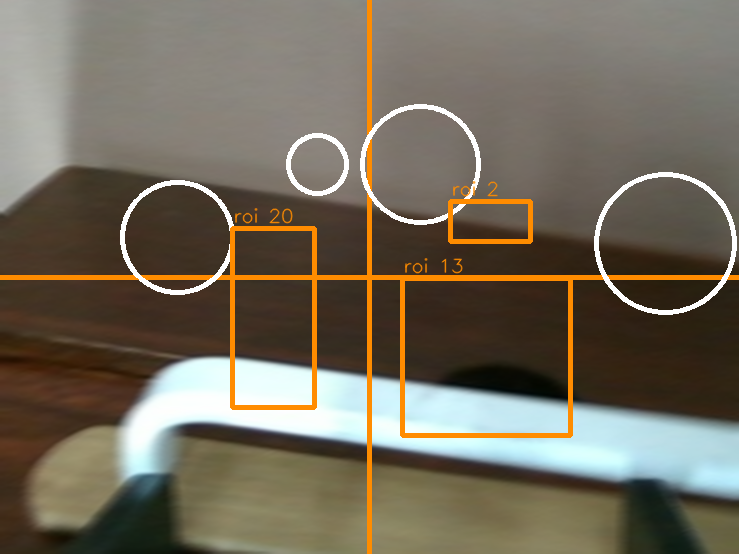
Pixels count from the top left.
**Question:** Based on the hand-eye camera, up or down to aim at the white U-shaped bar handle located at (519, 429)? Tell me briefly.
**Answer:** Up in the wrist-cam view.

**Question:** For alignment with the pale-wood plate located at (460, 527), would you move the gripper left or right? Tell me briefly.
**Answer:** Right, I think.

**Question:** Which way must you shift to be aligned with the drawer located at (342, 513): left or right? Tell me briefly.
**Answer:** Going by the photo, left.

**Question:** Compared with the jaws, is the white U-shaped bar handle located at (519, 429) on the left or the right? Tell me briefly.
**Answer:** Right!

